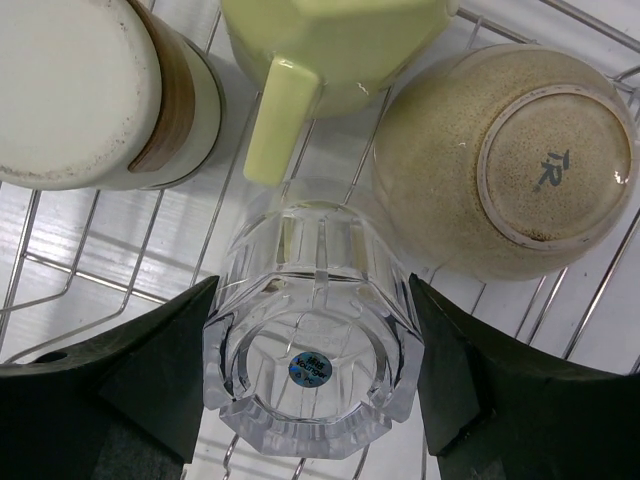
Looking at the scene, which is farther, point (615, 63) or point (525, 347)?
point (615, 63)

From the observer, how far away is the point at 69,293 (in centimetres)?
22.9

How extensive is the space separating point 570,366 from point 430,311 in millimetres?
45

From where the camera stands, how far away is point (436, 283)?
0.24 m

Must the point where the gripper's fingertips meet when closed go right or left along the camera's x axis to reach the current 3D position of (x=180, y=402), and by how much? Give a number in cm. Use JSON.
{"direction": "left", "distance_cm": 3.5}

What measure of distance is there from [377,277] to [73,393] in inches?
2.96

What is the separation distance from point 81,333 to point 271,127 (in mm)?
194

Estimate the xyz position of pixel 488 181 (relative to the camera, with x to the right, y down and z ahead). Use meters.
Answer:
(0.057, -0.020, 0.140)

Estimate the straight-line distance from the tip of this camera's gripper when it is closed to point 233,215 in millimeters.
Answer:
94

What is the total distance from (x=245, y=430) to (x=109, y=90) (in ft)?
0.33

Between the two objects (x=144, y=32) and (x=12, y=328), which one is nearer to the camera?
(x=144, y=32)

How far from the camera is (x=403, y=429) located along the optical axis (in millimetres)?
257

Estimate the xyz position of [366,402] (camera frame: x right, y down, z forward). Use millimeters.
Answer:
(11, 46, 110)

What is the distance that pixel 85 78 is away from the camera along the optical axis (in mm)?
106

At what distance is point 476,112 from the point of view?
0.14 m

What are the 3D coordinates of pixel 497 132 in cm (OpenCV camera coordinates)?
(5.8, -3.6, 13.5)

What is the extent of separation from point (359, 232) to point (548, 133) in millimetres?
75

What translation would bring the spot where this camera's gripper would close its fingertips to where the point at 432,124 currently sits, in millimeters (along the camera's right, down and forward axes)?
(45, -62, 1)

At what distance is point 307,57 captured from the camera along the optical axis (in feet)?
0.36

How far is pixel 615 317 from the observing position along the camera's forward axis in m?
0.25

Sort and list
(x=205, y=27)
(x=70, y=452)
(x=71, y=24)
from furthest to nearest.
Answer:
(x=205, y=27)
(x=71, y=24)
(x=70, y=452)

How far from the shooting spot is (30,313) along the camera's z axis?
231mm

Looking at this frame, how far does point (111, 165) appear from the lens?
11.3 cm

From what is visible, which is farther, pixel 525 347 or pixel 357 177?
pixel 357 177

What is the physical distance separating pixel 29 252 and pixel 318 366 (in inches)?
8.07

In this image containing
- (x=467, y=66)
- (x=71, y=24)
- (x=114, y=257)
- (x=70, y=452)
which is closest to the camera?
(x=70, y=452)

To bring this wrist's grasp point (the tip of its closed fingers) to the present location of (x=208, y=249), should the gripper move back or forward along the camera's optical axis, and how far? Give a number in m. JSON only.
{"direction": "forward", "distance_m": 0.077}
